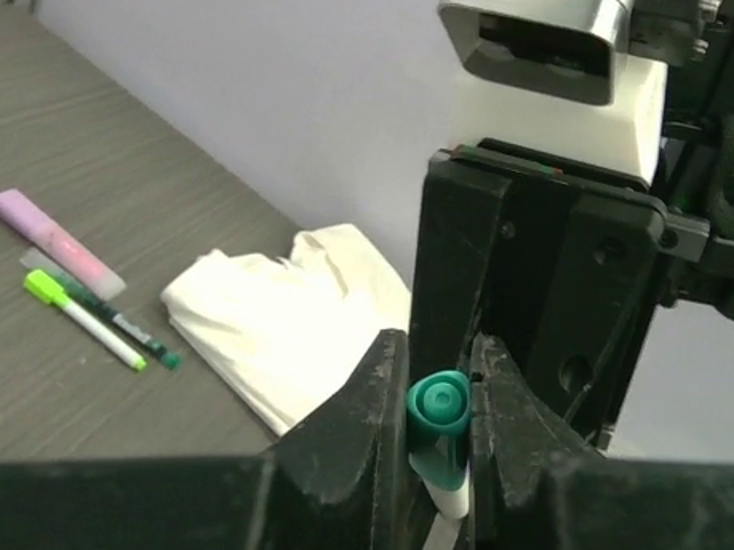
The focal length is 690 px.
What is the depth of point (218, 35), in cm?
71.2
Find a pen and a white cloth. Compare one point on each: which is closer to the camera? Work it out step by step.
Pen: pixel (40, 283), depth ≈ 49.8 cm
White cloth: pixel (280, 320), depth ≈ 58.2 cm
Comparison: 49.8 < 58.2
Answer: pen
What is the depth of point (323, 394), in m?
0.559
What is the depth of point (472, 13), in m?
0.152
